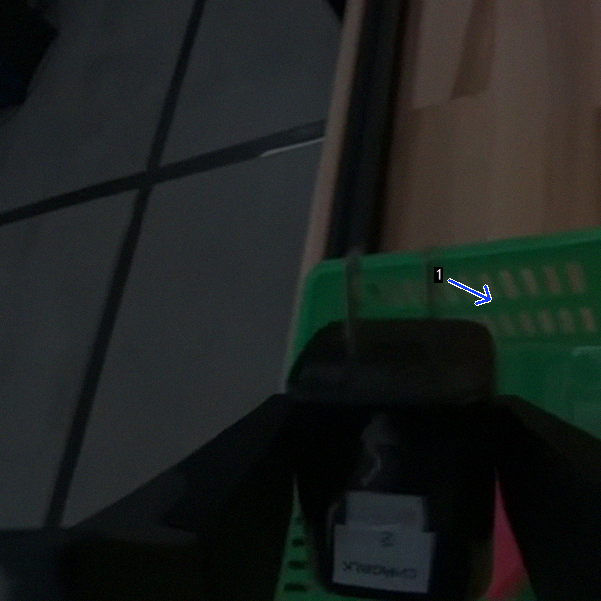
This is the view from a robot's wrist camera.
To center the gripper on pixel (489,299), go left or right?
right
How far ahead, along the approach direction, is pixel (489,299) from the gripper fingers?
0.10 metres
